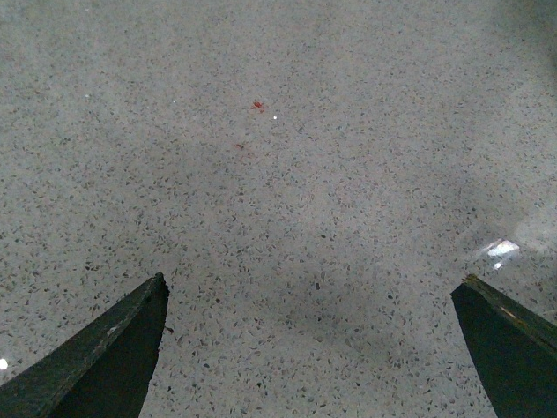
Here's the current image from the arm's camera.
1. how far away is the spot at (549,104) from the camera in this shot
About 31.0 cm
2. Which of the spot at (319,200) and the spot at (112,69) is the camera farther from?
The spot at (112,69)
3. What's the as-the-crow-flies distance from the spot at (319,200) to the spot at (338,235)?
About 2.9 cm
